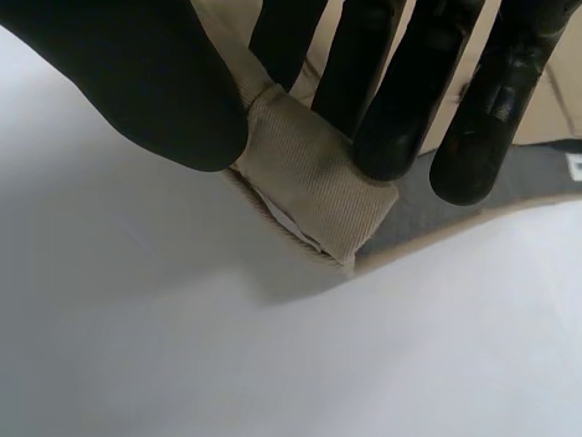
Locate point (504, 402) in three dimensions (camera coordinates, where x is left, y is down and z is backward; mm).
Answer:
(-106, 92, -243)

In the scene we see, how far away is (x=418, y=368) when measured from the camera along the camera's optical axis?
9.15 inches

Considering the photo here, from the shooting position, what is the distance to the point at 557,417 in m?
0.252

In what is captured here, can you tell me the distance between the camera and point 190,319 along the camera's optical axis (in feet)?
0.672

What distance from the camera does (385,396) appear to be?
0.224 meters

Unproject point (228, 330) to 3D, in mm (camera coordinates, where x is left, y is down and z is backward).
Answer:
(26, 47, -209)

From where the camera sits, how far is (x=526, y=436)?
0.798ft

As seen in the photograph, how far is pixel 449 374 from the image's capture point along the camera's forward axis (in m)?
0.237

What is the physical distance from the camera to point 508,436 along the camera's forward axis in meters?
0.240

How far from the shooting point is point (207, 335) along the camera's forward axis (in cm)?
20.6

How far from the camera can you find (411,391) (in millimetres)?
228

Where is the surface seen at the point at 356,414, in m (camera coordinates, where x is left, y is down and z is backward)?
(-0.029, 0.086, -0.219)
